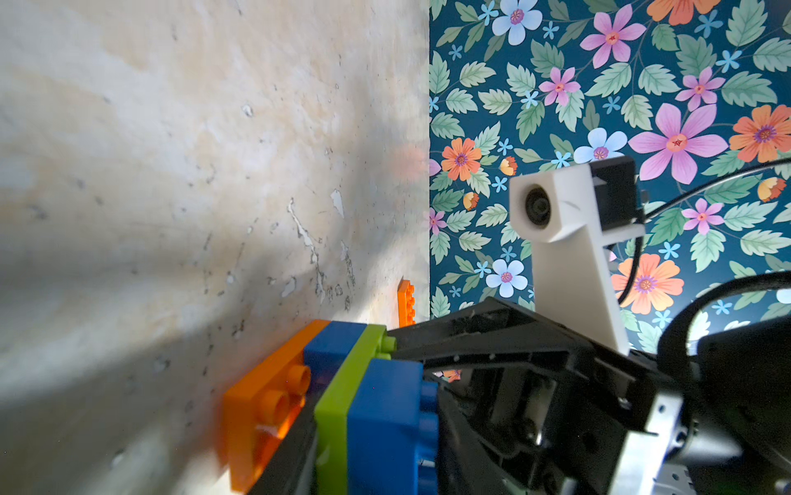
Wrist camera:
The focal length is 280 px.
If an object at the centre and the block at (265, 401) were listed from right to left, would the block at (265, 401) be listed before or after the centre object?
after

If I add a logo on one half, which half makes it overlap the block at (265, 401), left or right?
left

